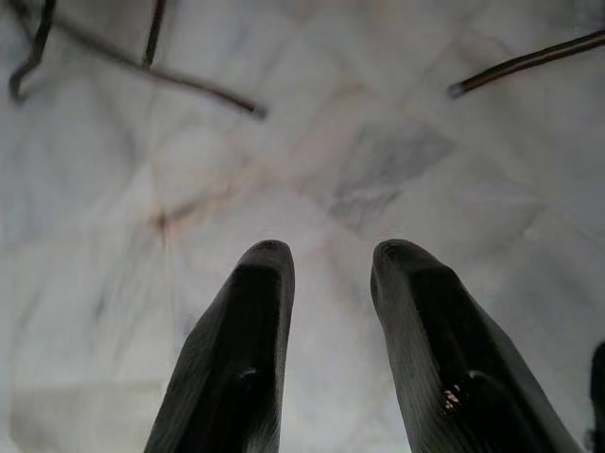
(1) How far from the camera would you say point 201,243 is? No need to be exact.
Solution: It's 0.79 metres away.
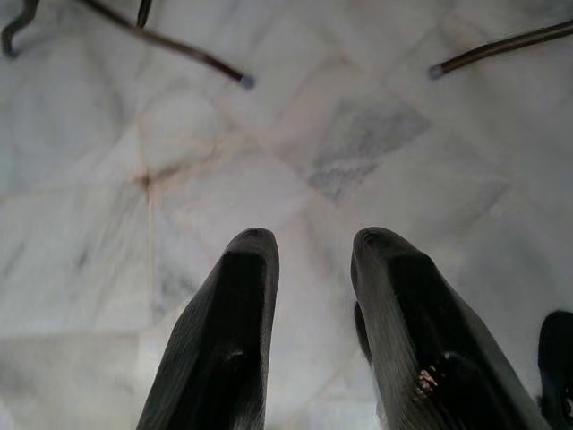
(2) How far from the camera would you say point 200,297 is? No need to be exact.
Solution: It's 0.07 metres away.
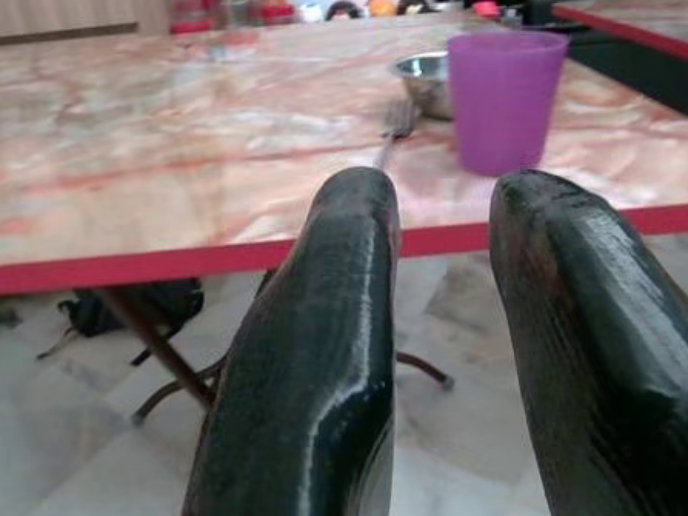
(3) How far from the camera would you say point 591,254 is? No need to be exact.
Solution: It's 0.07 metres away.
